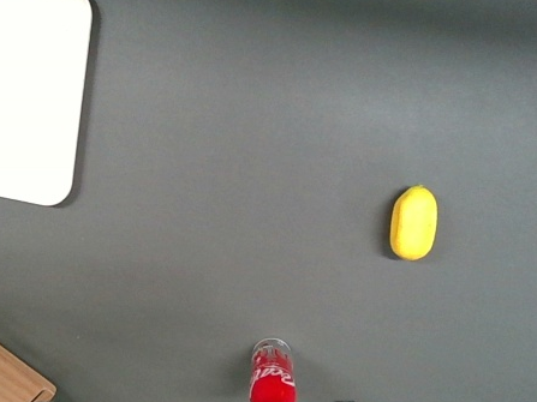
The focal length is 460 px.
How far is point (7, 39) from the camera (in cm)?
56.1
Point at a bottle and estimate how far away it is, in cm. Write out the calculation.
Pixel: (270, 393)
Opposite edges: (249, 394), (296, 394)
Span in the image = 296 − 249 = 47 px
Physical span ≈ 5.1 cm
Depth = focal length × physical span ÷ span in the image = 460 × 5.1 ÷ 47 = 49.9 cm
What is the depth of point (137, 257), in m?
0.606
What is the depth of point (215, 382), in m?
0.633
